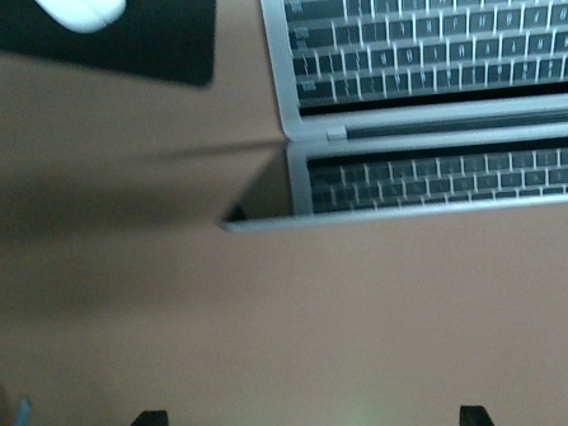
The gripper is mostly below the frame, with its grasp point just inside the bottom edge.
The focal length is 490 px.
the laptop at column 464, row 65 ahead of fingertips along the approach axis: 21.0 centimetres
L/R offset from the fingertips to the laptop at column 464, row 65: Right: 9.5 centimetres
